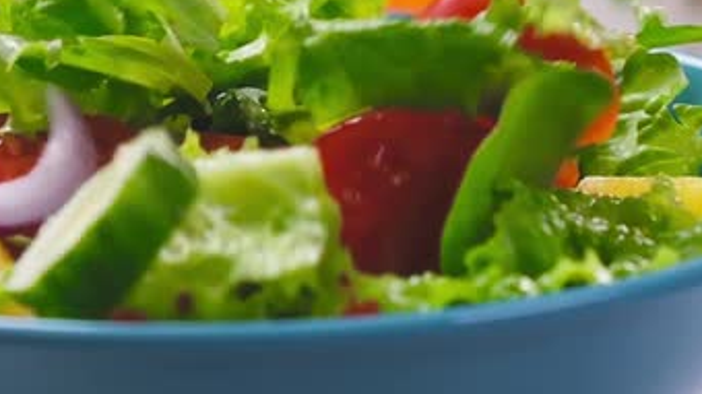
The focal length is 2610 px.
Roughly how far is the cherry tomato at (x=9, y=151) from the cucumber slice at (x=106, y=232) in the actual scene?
Around 2.3 inches, point to point.
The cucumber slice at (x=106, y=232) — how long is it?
Roughly 1.4 inches.
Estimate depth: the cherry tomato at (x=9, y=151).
About 19.7 inches.
